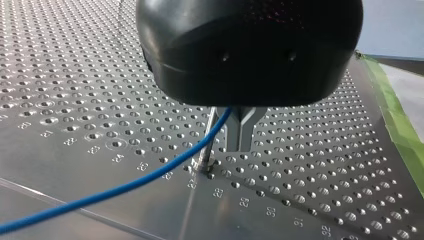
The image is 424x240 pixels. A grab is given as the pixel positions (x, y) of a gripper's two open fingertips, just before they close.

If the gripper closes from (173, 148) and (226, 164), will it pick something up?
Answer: Yes

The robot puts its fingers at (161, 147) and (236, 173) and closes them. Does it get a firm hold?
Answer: Yes

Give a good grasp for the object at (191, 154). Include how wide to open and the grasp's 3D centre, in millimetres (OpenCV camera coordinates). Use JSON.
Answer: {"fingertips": [[166, 157], [217, 147]], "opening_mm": 39, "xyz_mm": [-14, 15, 200]}

